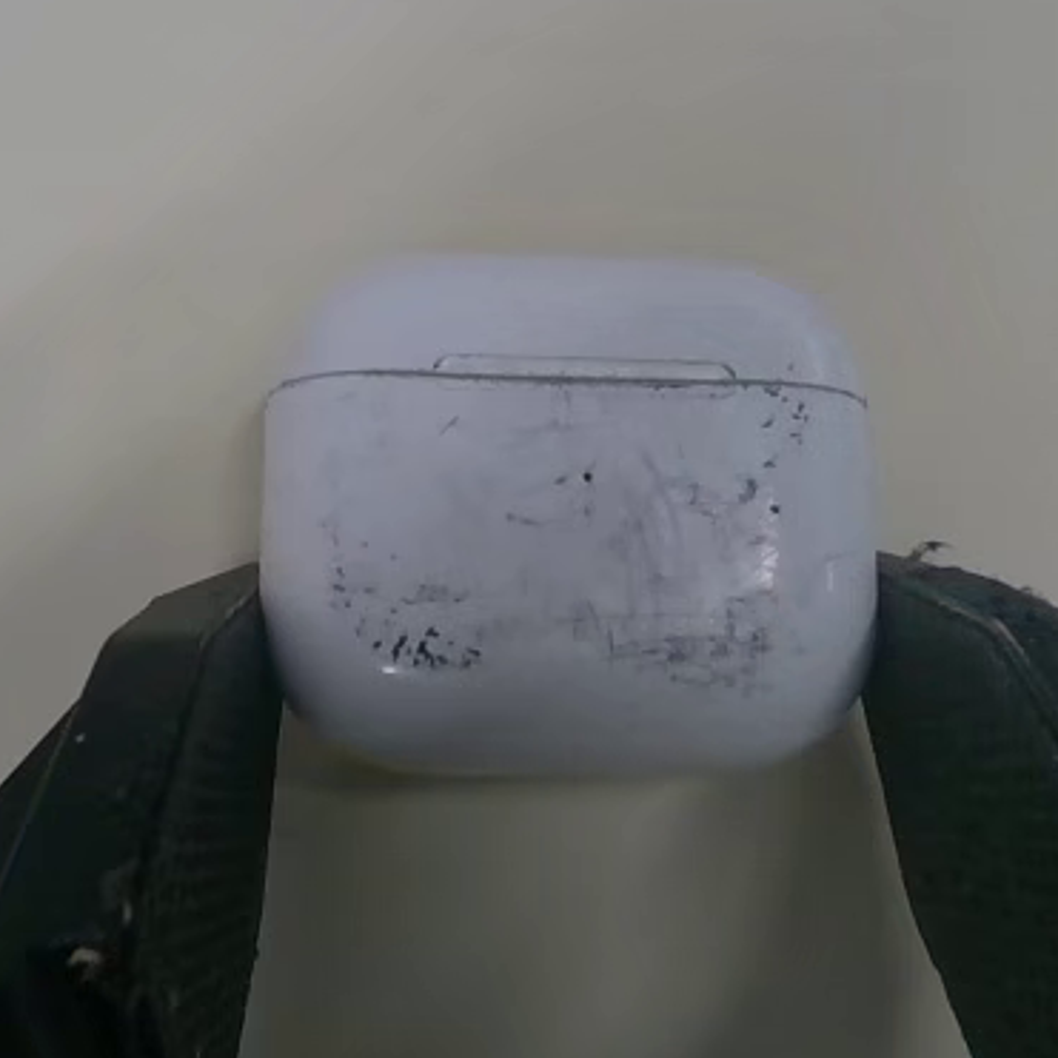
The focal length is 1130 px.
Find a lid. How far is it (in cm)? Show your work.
Pixel: (440, 312)
Opposite edges: (319, 316), (835, 329)
Span in the image = √((835 − 319)² + (329 − 316)²) = 516 px
True span ≈ 4.2 cm
Depth = focal length × true span / span in the image = 1130 × 4.2 / 516 = 9.2 cm
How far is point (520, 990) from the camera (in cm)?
9.4
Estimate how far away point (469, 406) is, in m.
0.085
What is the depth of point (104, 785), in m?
0.066
